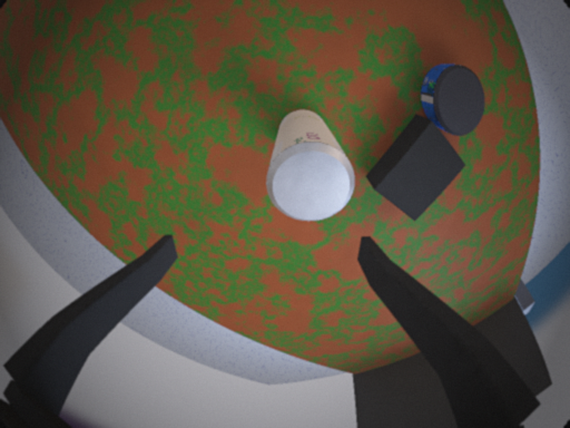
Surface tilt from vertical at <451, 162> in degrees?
90°

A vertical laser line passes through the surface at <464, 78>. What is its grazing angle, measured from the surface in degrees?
90°

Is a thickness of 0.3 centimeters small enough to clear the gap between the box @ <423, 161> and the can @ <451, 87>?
Yes

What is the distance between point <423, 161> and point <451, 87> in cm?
9.2 centimeters

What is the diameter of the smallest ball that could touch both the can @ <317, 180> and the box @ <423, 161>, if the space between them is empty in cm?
7.0 centimeters

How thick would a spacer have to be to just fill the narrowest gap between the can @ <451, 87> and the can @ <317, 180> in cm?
12.2 centimeters

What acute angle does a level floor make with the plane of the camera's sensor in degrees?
35°

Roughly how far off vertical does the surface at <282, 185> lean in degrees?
90°

